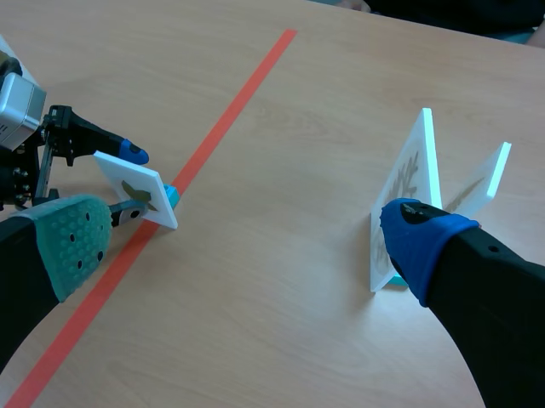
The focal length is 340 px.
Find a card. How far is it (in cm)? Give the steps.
Position in the image: (134, 182)
Endpoints: (95, 152), (173, 212)
Size in the image = √((173 − 95)² + (212 − 152)²) = 98 px
Physical size ≈ 9.0 cm
Depth = focal length × physical size / size in the image = 340 × 9.0 / 98 = 31.2 cm
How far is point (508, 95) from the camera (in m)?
0.45
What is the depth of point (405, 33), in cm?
53.2
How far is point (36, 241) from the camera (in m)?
0.08
